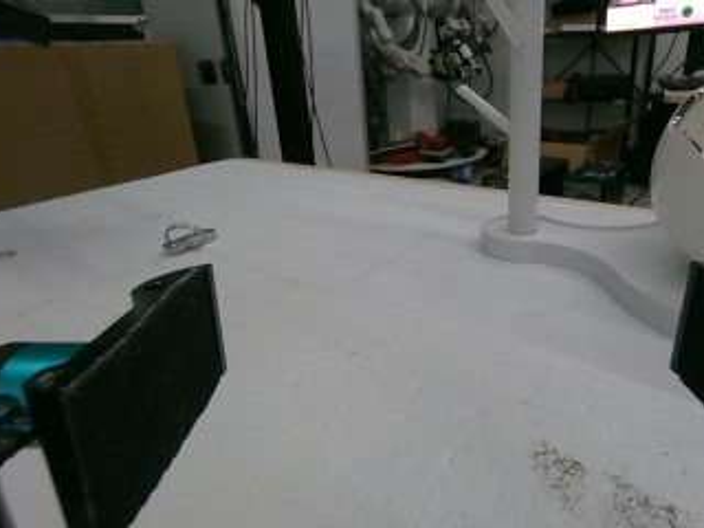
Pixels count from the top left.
**Question:** In this image, which is closer: the clip near (190, 236) or the spot at pixel (115, 447)? Tell me briefly.
**Answer:** The spot at pixel (115, 447) is in front.

**Question:** Depth to the spot at pixel (302, 137), please. Give it in meters. Tell me briefly.
**Answer:** 1.59 m from the camera.

**Question:** distance from camera to the spot at pixel (515, 315), in meters? Tell me briefly.
**Answer:** The spot at pixel (515, 315) sits about 0.25 m away.

**Question:** Is the spot at pixel (104, 38) nearer than 1 m to the camera or not? Answer yes or no.
**Answer:** no

**Question:** i need the depth for the spot at pixel (617, 172)
Give it in meters. Tell me briefly.
**Answer:** It's about 1.58 m away.

**Question:** Tell me the distance from the viewpoint to the spot at pixel (199, 64). Give it in meters. Tell me briefly.
**Answer:** Somewhere near 2.23 m.

**Question:** At what distance from the camera does the spot at pixel (357, 38) appear, in meters? Tell me briefly.
**Answer:** Estimated at 2.48 m.

